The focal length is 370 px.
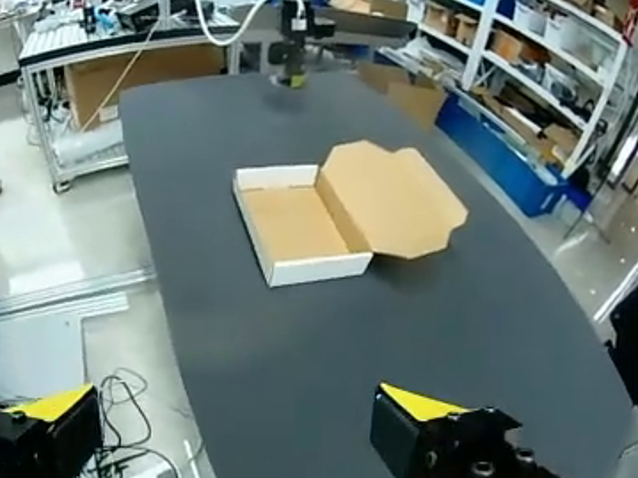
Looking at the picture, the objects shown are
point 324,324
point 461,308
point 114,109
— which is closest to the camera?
point 324,324

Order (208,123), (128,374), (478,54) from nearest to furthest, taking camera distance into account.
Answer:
(208,123) < (128,374) < (478,54)

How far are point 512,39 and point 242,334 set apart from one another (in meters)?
3.10

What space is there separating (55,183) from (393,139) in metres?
1.53

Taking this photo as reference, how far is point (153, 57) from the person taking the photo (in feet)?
4.75

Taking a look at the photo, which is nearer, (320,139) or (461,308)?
(461,308)

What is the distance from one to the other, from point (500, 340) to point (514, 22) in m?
2.88

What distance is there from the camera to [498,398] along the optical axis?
427 mm

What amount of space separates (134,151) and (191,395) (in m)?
0.47

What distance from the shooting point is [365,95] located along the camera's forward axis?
3.325ft

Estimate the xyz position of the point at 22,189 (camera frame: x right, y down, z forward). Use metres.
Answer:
(-1.490, -0.290, 1.462)

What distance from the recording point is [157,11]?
1224 mm

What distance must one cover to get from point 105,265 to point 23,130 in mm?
1499

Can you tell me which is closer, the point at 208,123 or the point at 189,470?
the point at 208,123

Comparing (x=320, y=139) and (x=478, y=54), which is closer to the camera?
(x=320, y=139)

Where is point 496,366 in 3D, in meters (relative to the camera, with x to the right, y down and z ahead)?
(0.258, 0.170, 0.463)

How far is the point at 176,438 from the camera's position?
0.91 meters

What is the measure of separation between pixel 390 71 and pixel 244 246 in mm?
2345

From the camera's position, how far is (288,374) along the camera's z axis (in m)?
0.39

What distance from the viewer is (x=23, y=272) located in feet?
3.76

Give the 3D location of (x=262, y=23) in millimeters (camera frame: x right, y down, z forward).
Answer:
(-259, -1209, 1837)

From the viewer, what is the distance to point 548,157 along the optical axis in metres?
2.40

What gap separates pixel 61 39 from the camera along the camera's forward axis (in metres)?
1.14
